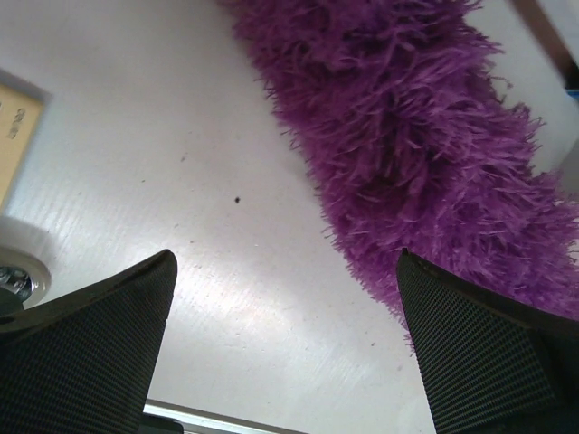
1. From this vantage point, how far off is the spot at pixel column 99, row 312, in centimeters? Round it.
9cm
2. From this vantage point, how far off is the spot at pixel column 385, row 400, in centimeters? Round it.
39cm
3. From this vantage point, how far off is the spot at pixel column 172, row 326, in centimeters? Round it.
27cm
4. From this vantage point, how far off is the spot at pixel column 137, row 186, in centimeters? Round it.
24cm
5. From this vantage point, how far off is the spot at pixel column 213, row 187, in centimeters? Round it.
25cm
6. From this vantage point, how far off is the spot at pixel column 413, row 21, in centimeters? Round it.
19cm
